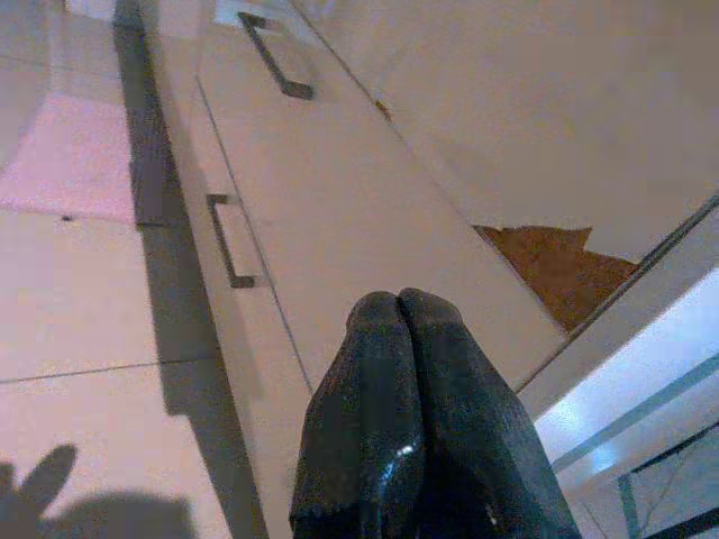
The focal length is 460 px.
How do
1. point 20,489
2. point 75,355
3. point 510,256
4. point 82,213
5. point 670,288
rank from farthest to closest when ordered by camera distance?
point 82,213 → point 75,355 → point 20,489 → point 510,256 → point 670,288

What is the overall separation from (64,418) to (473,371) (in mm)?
769

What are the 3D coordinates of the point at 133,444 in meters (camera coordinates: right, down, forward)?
(-0.339, 0.256, 0.669)

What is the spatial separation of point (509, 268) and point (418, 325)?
0.144m

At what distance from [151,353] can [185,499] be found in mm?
247

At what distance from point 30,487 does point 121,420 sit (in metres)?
0.129

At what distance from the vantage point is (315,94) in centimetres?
40.8

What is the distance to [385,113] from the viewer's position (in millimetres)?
303

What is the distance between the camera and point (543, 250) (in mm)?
195

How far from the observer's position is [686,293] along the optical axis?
158 millimetres

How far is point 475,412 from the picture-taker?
6.2 centimetres

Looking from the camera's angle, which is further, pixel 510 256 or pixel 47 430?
pixel 47 430

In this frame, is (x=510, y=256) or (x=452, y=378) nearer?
(x=452, y=378)

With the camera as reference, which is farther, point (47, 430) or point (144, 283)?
point (144, 283)

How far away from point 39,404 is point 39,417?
1.9 cm

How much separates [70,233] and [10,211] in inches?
4.33

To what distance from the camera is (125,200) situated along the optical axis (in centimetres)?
96.7

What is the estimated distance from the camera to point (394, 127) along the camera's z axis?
294 millimetres

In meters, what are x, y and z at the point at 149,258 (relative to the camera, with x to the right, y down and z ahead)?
(-0.416, -0.022, 0.888)

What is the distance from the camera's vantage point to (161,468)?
66.0 cm

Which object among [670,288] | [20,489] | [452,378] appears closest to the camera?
[452,378]

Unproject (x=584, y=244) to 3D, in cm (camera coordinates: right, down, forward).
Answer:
(8.8, -1.0, 18.1)

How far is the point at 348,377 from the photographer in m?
0.068
